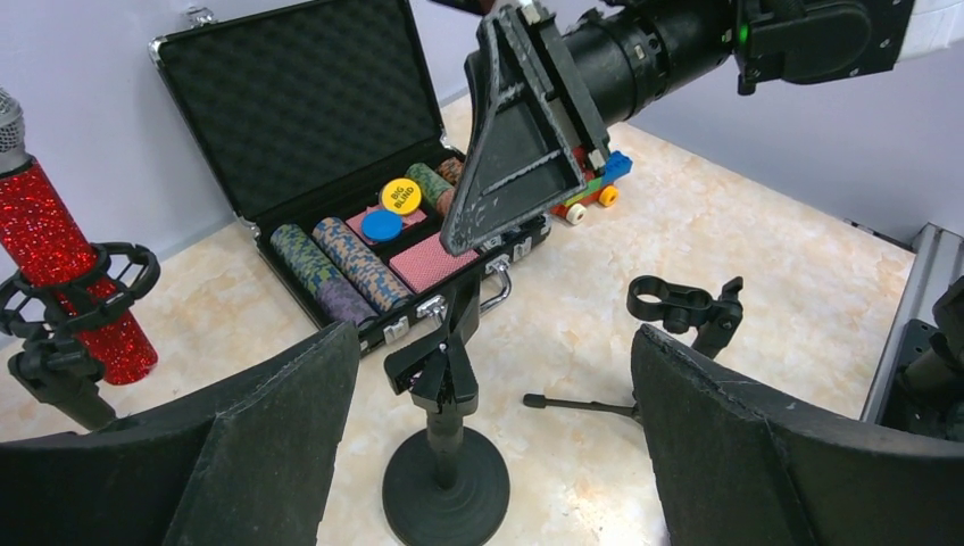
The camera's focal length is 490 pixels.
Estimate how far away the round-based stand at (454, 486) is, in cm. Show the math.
Actual span ≈ 10.8 cm
Edges: (383, 486), (509, 486)
Apparent span = 509 - 383 = 126 px
Depth = focal length × actual span / apparent span = 490 × 10.8 / 126 = 42.0 cm
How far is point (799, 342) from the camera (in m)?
0.551
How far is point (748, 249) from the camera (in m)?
0.646
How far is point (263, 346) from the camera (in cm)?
51.4
